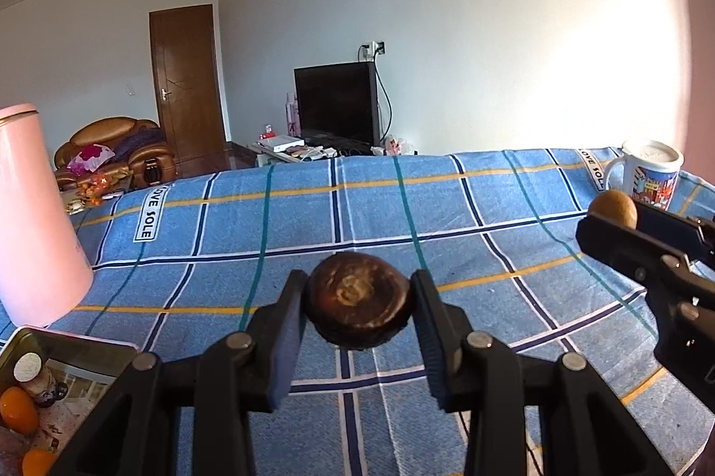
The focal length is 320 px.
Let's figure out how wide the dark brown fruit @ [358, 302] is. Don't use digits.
Four centimetres

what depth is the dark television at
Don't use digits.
One hundred seventy-five centimetres

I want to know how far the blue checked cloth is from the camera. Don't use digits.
Fourteen centimetres

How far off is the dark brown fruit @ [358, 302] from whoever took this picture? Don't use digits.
Ten centimetres

